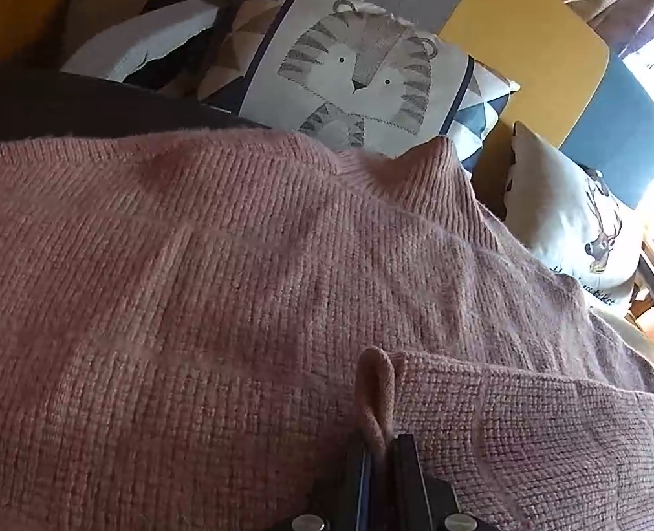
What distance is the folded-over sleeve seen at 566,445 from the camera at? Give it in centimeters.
14.5 centimeters, roughly.
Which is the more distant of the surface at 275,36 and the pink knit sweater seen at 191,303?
The surface at 275,36 is more distant.
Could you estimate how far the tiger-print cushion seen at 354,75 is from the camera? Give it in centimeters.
Roughly 59.4 centimeters.
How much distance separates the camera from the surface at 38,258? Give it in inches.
4.5 inches.
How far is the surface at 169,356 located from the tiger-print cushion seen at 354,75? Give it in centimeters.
Approximately 59.2 centimeters.
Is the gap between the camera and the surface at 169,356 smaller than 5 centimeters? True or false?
False.
